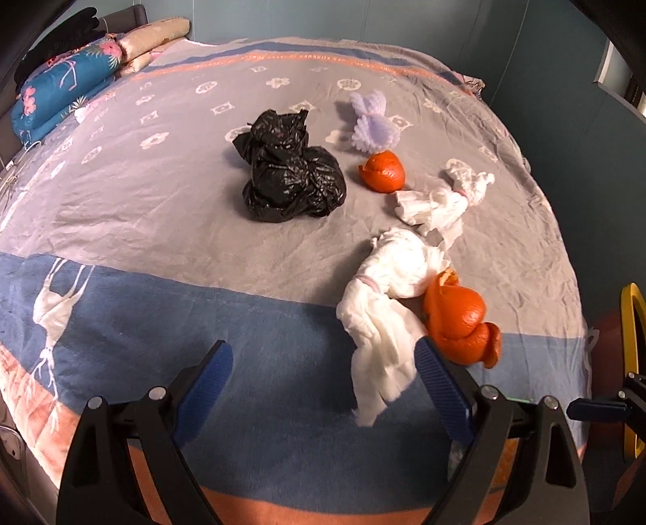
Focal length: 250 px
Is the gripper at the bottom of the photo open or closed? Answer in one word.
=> Open
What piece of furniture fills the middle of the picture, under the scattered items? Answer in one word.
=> Bed
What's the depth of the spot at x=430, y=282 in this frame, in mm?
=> 160 mm
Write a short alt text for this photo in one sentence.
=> A robot gripper reaches over a bed with knotted white, orange, black and lilac bundles scattered on its patterned sheet.
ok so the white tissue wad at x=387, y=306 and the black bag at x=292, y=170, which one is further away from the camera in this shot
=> the black bag
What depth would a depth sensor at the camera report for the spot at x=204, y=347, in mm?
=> 139 mm
